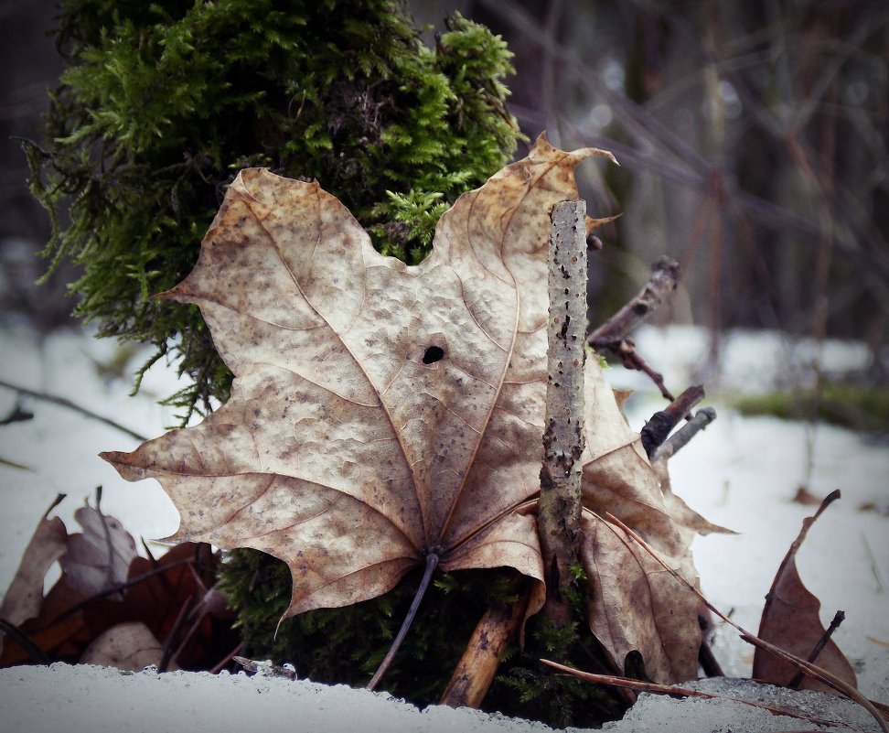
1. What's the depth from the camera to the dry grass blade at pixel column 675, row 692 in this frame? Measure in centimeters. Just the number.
21.3
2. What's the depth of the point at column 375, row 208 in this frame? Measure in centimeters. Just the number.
25.8
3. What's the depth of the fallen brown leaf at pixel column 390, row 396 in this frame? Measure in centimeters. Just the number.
22.6
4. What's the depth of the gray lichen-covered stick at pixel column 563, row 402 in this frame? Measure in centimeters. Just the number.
20.8
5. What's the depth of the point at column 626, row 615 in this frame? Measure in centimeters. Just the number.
21.8
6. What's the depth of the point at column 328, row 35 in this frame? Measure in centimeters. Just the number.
27.6
